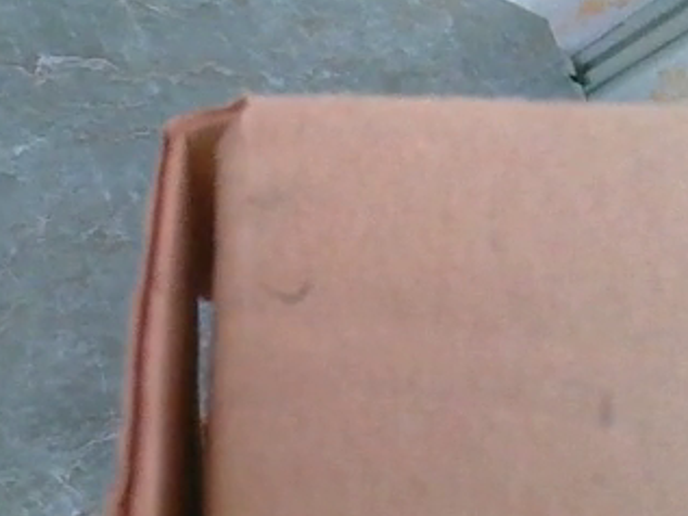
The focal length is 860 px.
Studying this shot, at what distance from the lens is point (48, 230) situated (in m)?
0.273

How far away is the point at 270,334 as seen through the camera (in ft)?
0.179

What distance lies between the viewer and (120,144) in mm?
315

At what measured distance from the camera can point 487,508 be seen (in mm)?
51

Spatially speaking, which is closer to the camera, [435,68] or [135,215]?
[135,215]

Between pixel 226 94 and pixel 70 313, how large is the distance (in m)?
0.146

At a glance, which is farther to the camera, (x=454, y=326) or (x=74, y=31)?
(x=74, y=31)

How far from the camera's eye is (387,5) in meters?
0.523

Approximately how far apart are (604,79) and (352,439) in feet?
2.517

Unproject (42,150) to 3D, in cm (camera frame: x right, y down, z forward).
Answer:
(-10.3, -3.7, 28.6)

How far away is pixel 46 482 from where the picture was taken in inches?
9.16

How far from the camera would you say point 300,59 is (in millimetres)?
431

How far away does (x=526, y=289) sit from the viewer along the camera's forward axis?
57mm

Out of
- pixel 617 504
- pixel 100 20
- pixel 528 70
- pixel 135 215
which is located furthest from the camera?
pixel 528 70

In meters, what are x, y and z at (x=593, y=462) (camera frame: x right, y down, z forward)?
(0.015, 0.012, 0.053)

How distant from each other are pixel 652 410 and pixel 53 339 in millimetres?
229

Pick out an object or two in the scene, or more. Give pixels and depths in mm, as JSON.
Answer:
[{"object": "card", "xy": [548, 493], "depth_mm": 52}]
